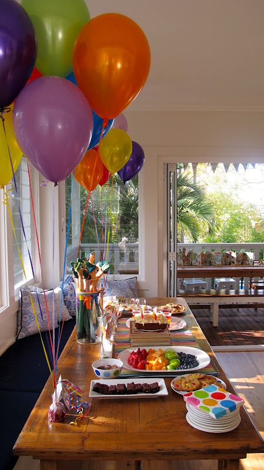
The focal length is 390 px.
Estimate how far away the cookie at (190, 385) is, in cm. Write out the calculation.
Endpoints: (181, 385), (200, 385)
True size ≈ 7.2 cm
Apparent size = 200 − 181 = 19 px
Depth = focal length × true size ÷ apparent size = 390 × 7.2 ÷ 19 = 147.8 cm
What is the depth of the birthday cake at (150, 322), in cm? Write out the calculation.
Endpoints: (133, 322), (167, 320)
True size ≈ 17.9 cm
Apparent size = √((167 − 133)² + (322 − 320)²) = 34 px
Depth = focal length × true size ÷ apparent size = 390 × 17.9 ÷ 34 = 205.3 cm
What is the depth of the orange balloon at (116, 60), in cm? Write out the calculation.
Endpoints: (111, 12), (111, 119)
True size ≈ 35.8 cm
Apparent size = 119 − 12 = 107 px
Depth = focal length × true size ÷ apparent size = 390 × 35.8 ÷ 107 = 130.5 cm
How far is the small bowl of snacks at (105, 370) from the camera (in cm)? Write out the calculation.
Endpoints: (92, 367), (122, 367)
True size ≈ 12.8 cm
Apparent size = 122 − 92 = 30 px
Depth = focal length × true size ÷ apparent size = 390 × 12.8 ÷ 30 = 166.4 cm
